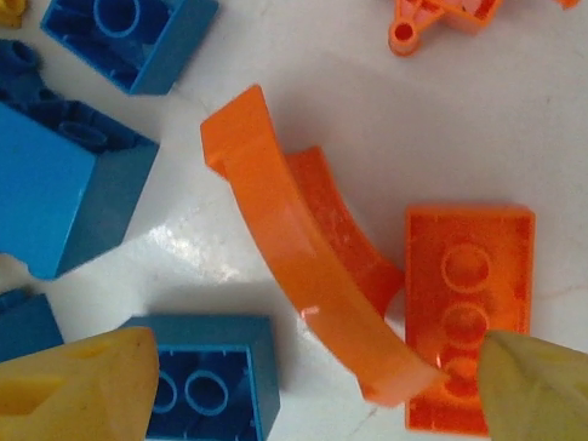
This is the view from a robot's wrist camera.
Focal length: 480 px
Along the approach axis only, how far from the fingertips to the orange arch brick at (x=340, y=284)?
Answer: About 0.7 centimeters along the axis.
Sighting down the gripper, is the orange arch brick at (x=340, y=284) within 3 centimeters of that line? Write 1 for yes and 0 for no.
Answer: 1
